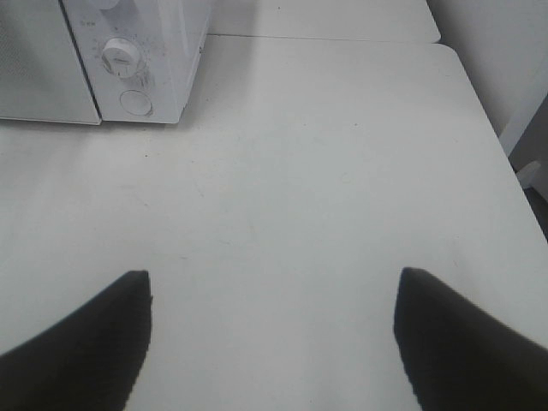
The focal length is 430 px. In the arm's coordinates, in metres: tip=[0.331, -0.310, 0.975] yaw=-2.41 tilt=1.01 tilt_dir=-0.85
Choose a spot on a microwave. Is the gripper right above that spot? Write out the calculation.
Microwave: pixel (138, 51)
Where the gripper would land: below the image
Offset right in the image ~ -0.130 m
Offset up in the image ~ 0.337 m
Image right, in the arm's axes = (cos(yaw), sin(yaw)) = (cos(-2.41), sin(-2.41)) = (-0.744, -0.668)
Image up, in the arm's axes = (-sin(yaw), cos(yaw)) = (0.668, -0.744)
Move = offset right * image right + offset up * image up = -0.130 * (-0.744, -0.668) + 0.337 * (0.668, -0.744) = (0.322, -0.164) m
Target = tip + move = (0.331, -0.310) + (0.322, -0.164) = (0.653, -0.474) m
Length of the move = sqrt(0.322**2 + (-0.164)**2) = 0.361 m
Lined up (within 0.02 m)? 0.361 >= 0.02, so no
